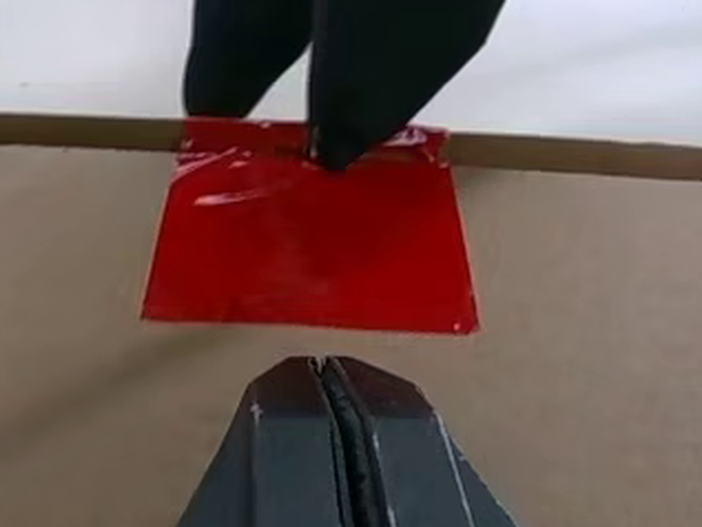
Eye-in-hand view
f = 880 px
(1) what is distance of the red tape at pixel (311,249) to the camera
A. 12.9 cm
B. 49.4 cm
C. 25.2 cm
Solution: A.
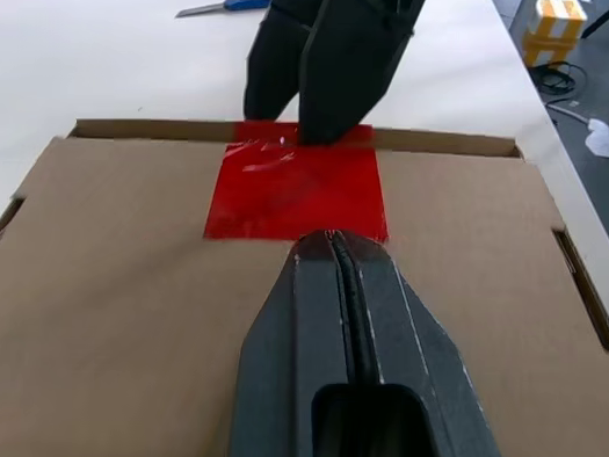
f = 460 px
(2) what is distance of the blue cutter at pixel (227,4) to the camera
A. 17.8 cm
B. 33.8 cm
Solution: B.
